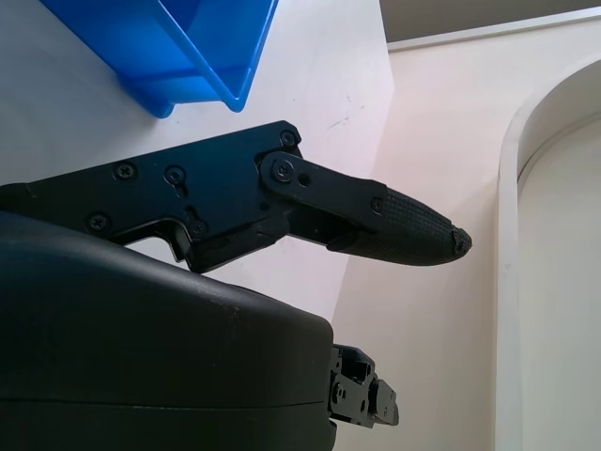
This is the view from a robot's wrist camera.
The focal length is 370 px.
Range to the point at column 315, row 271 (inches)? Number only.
21
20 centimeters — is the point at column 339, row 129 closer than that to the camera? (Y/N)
N
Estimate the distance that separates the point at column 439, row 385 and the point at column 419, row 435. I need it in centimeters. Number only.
7
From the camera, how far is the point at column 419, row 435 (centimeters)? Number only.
48
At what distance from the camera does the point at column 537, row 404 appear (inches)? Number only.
18
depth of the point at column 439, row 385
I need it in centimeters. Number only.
50
